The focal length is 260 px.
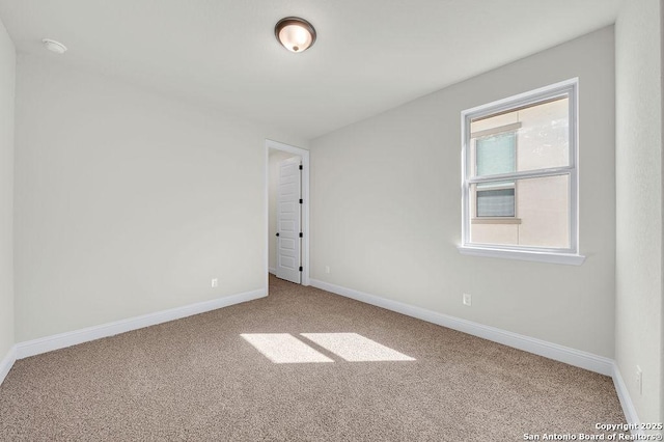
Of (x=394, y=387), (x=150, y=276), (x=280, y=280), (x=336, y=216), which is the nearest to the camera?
(x=394, y=387)

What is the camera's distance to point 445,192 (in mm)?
2990

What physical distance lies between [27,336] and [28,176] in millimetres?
1393

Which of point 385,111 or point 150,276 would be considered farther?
point 385,111

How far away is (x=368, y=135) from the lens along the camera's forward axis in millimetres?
3852

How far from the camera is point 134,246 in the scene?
2904mm

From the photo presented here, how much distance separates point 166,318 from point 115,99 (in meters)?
2.46

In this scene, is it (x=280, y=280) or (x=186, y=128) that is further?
(x=280, y=280)

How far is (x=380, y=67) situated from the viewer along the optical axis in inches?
101

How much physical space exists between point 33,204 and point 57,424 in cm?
187

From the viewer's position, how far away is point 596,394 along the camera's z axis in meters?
1.80

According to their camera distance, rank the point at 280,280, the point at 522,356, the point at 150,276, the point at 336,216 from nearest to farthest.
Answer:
1. the point at 522,356
2. the point at 150,276
3. the point at 336,216
4. the point at 280,280

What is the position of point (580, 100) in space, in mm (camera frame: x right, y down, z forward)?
(2007, -976, 2137)

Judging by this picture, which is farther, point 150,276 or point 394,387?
point 150,276

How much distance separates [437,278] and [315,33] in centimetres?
272

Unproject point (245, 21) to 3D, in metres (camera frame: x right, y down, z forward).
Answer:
(-0.64, -1.48, 1.96)

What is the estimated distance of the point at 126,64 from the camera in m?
2.50

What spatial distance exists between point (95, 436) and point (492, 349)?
2.96 m

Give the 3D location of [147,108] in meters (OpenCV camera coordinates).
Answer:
(-2.09, -1.27, 3.00)

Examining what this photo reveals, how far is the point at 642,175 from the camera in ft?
4.68

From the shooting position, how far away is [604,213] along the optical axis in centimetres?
205

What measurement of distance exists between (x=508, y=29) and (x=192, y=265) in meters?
3.98

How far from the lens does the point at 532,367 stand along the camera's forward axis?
2146 millimetres
